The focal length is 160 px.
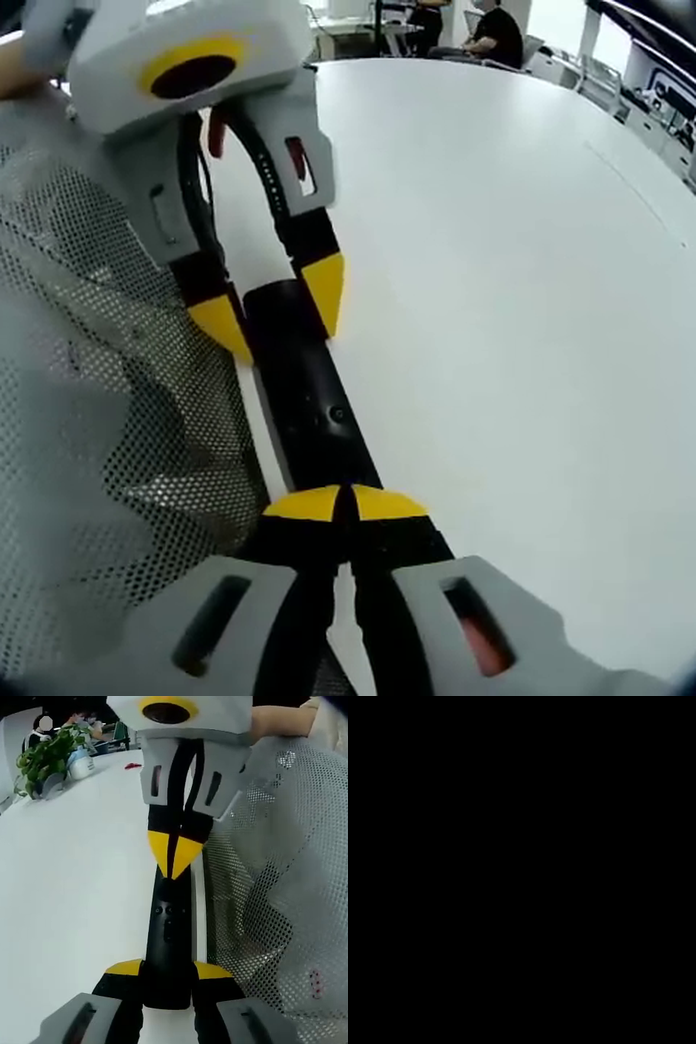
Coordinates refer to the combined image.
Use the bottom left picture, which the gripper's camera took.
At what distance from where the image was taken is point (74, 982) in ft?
0.312

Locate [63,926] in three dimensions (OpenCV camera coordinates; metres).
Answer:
(-0.121, 0.058, 0.131)

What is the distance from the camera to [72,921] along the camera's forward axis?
0.136m

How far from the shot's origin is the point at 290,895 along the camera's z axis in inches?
5.84

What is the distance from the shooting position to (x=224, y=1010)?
0.047 metres

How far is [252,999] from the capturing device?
0.163 feet

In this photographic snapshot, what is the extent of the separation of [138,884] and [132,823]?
12.8 cm

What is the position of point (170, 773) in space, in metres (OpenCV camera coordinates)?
(-0.002, -0.077, 0.107)

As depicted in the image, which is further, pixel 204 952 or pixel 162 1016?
pixel 204 952

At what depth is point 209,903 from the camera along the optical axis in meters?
0.190

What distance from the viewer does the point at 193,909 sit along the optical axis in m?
0.153

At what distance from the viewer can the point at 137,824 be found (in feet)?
0.807

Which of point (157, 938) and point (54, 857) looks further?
point (54, 857)

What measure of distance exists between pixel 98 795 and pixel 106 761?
676 millimetres

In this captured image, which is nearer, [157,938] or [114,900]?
[157,938]

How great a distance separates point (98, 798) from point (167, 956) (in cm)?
37.7

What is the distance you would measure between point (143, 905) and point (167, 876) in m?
0.039
